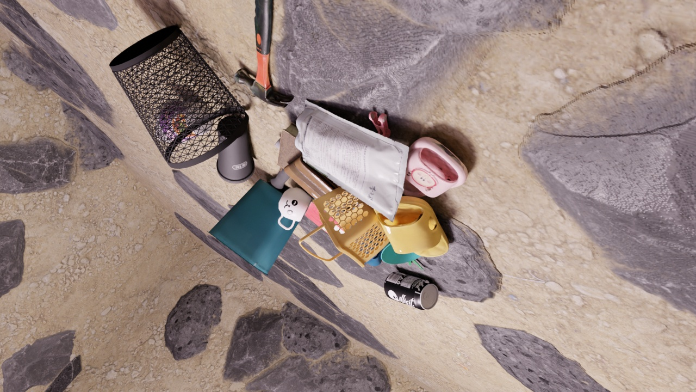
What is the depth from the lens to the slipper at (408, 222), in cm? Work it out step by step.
Opposite edges: (403, 195), (434, 256)
Physical size parallel to the image plane: about 13.5 cm
Size in the image = sqrt((434 - 403)^2 + (256 - 195)^2) = 68 px
Focal length: about 500 px
Distance from the camera = focal length * physical size / size in the image = 500 * 13.5 / 68 = 99.3 cm
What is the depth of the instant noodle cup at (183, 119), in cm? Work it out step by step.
Opposite edges: (158, 115), (204, 115)
Physical size parallel to the image plane: about 12.5 cm
Size in the image = 204 - 158 = 46 px
Distance from the camera = focal length * physical size / size in the image = 500 * 12.5 / 46 = 135.9 cm
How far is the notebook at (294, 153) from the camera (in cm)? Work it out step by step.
Opposite edges: (283, 130), (317, 198)
Physical size parallel to the image plane: about 17.1 cm
Size in the image = sqrt((317 - 283)^2 + (198 - 130)^2) = 76 px
Distance from the camera = focal length * physical size / size in the image = 500 * 17.1 / 76 = 112.5 cm
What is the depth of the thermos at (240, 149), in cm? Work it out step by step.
Opposite edges: (235, 116), (235, 183)
Physical size parallel to the image plane: about 17.9 cm
Size in the image = 183 - 116 = 67 px
Distance from the camera = focal length * physical size / size in the image = 500 * 17.9 / 67 = 133.6 cm
